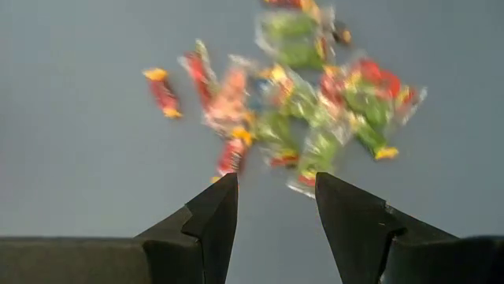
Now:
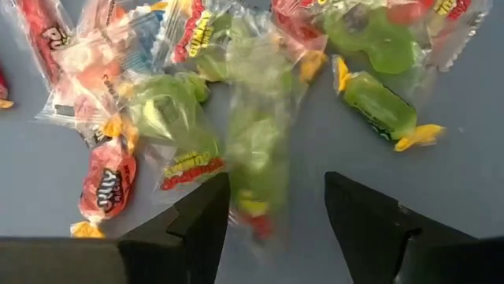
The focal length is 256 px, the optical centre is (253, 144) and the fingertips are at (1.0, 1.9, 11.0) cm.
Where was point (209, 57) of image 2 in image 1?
[290, 105]
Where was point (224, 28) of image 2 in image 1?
[299, 92]
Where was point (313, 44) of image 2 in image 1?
[340, 105]
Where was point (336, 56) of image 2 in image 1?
[351, 111]
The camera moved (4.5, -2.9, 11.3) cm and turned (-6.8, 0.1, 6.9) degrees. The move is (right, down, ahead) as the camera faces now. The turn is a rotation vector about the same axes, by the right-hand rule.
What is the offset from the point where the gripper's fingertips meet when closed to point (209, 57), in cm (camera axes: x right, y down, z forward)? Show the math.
Same point in image 1: (290, 105)
Lens distortion: small
Corrected for the turn = (290, 105) rotated by (6.8, -0.1, -6.9) degrees = (284, 69)
Parallax in x = 284 − 209 = 75 px
Pixels from centre = 284 − 253 = 31 px
Depth = (focal length × move right − pixels from centre × move ahead) ÷ parallax = (256 × 4.5 − 31 × 11.3) ÷ 75 = (1152 − 350.3) ÷ 75 = 801.7 ÷ 75 = 10.7 cm
Right of the camera = (x − centre x) × depth ÷ focal length = (209 − 253) × 10.7 ÷ 256 = -1.8 cm
Down from the camera = (y − centre y) × depth ÷ focal length = (57 − 144) × 10.7 ÷ 256 = -3.6 cm
From the fingertips = (right, down, depth) − fingertips = (-1.8, -3.6, 10.7) − (1.0, 1.9, 11.0) = (-2.8, -5.5, -0.3) cm
Is that point where the fingertips would close? no
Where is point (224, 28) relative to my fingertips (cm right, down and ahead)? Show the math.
Same point in image 1: (299, 92)
Lens distortion: small
Corrected for the turn = (299, 92) rotated by (6.8, -0.1, -6.9) degrees = (291, 54)
Parallax in x = 291 − 224 = 67 px
Pixels from centre = 291 − 253 = 38 px
Depth = (focal length × move right − pixels from centre × move ahead) ÷ parallax = (256 × 4.5 − 38 × 11.3) ÷ 67 = (1152 − 429.4) ÷ 67 = 722.6 ÷ 67 = 10.8 cm
Right of the camera = (x − centre x) × depth ÷ focal length = (224 − 253) × 10.8 ÷ 256 = -1.2 cm
Down from the camera = (y − centre y) × depth ÷ focal length = (28 − 144) × 10.8 ÷ 256 = -4.9 cm
From the fingertips = (right, down, depth) − fingertips = (-1.2, -4.9, 10.8) − (1.0, 1.9, 11.0) = (-2.2, -6.8, -0.2) cm
Is that point where the fingertips would close? no
